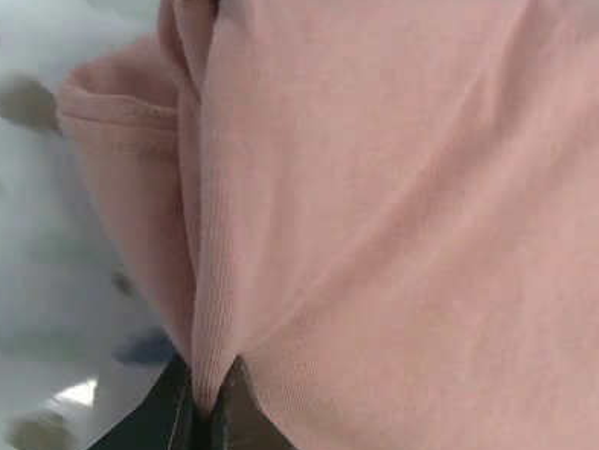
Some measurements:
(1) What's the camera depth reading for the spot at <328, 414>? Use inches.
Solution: Approximately 6.6 inches.
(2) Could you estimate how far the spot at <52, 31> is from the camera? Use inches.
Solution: 5.5 inches or so.
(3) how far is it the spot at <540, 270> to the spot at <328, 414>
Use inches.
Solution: Around 3.6 inches, point to point.
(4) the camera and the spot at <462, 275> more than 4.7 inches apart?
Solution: yep
